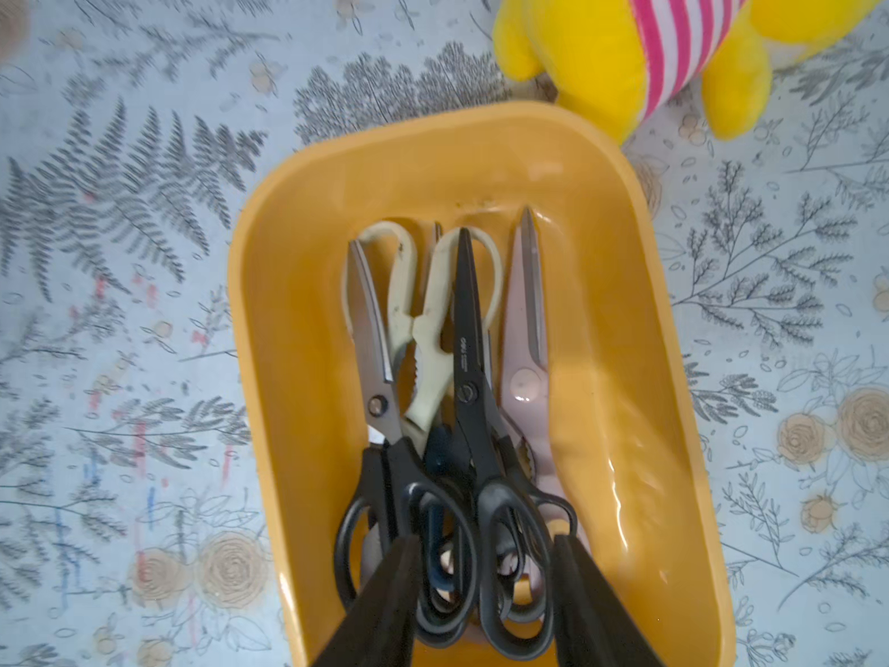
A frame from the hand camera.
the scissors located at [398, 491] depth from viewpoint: 161 millimeters.
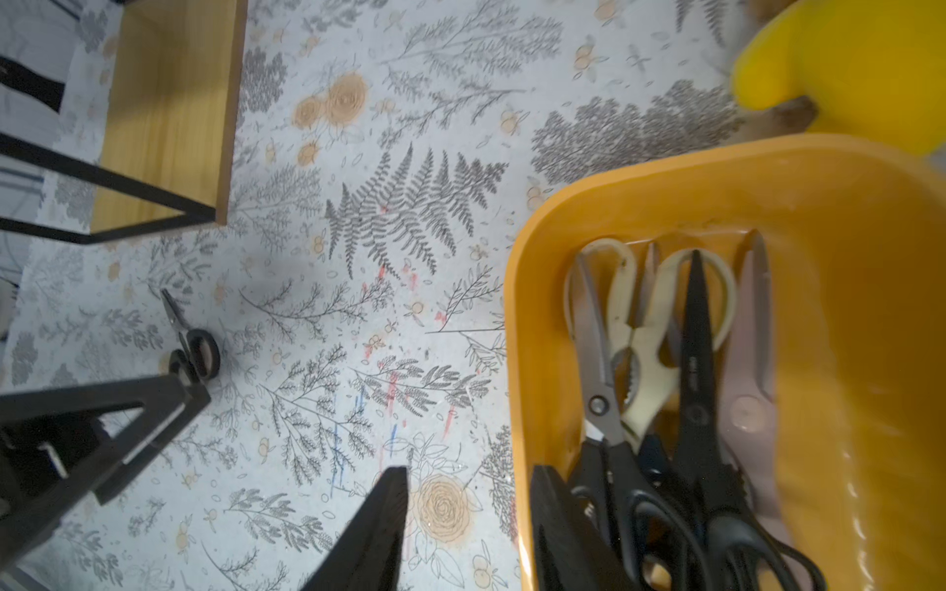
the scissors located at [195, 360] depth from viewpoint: 299 millimeters.
